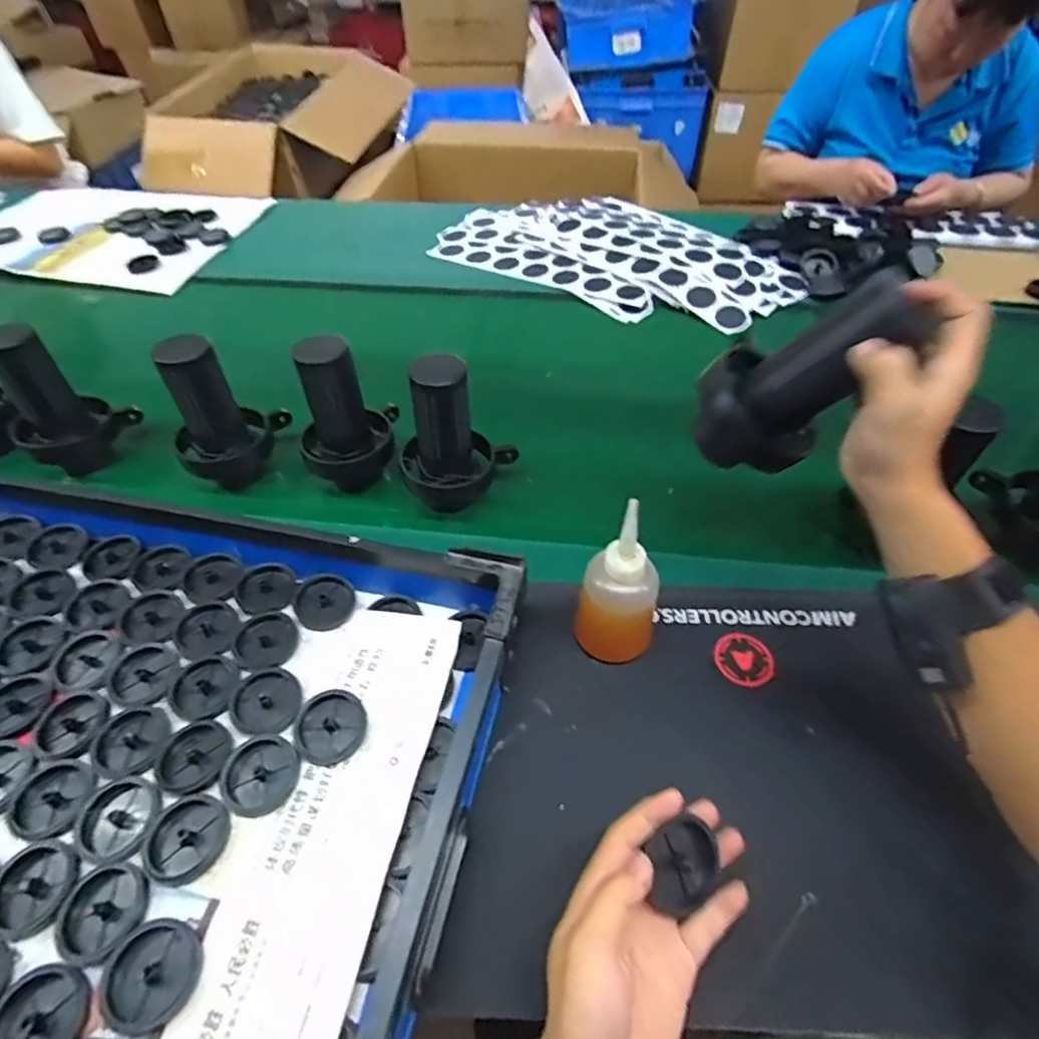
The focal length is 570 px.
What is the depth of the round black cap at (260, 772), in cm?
40.7
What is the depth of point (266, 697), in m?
0.44
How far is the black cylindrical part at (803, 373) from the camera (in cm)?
40.0
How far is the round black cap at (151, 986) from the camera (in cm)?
33.8
